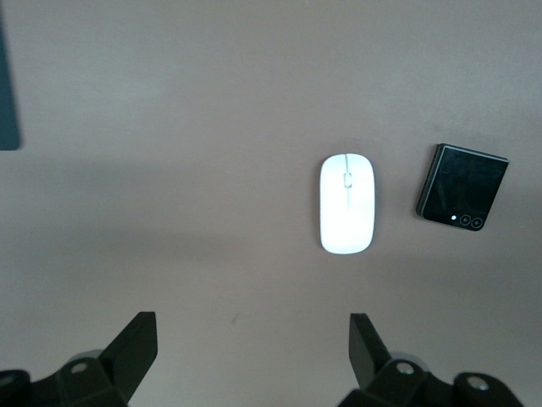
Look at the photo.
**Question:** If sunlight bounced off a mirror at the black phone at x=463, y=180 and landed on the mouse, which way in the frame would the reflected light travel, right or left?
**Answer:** Left

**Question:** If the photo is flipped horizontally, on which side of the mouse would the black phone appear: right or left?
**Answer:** Left

